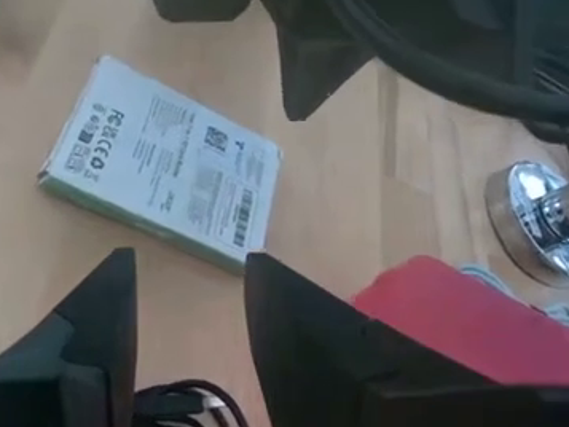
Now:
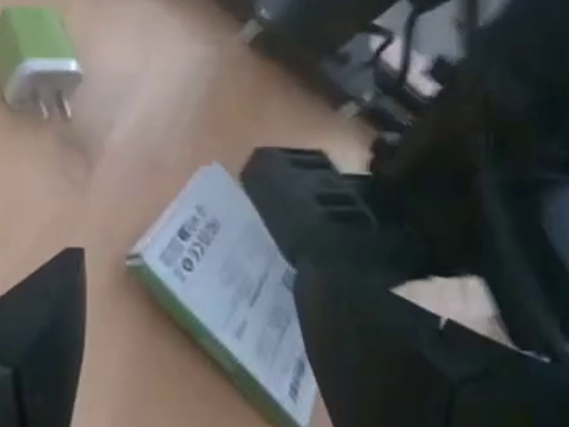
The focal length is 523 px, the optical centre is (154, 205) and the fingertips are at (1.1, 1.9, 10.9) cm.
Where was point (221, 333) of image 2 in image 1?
[147, 212]
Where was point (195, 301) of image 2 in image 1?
[112, 194]
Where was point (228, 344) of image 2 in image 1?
[157, 219]
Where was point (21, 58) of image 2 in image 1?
out of view
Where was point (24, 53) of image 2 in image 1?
out of view
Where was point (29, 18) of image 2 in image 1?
out of view
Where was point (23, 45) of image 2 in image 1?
out of view
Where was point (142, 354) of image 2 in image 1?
[69, 244]
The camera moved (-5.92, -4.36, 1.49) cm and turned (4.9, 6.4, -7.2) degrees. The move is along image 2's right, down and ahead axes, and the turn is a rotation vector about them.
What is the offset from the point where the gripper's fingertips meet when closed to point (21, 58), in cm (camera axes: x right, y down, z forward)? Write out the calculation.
Match in image 1: out of view, so can't triangulate
Estimated depth ~ 22.8 cm
Right of the camera = (x - centre x) * depth / focal length = (21 - 154) * 22.8 / 523 = -5.8 cm
Down from the camera = (y - centre y) * depth / focal length = (58 - 205) * 22.8 / 523 = -6.4 cm
Offset = (right, down, depth) - fingertips = (-5.8, -6.4, 22.8) - (1.1, 1.9, 10.9) = (-6.9, -8.3, 11.9) cm
Between the fingers? no
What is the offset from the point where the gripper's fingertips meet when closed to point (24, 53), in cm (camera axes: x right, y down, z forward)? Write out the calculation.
Match in image 1: out of view, so can't triangulate
Estimated depth ~ 22.9 cm
Right of the camera = (x - centre x) * depth / focal length = (24 - 154) * 22.9 / 523 = -5.7 cm
Down from the camera = (y - centre y) * depth / focal length = (53 - 205) * 22.9 / 523 = -6.7 cm
Offset = (right, down, depth) - fingertips = (-5.7, -6.7, 22.9) - (1.1, 1.9, 10.9) = (-6.8, -8.6, 12.0) cm
Between the fingers? no
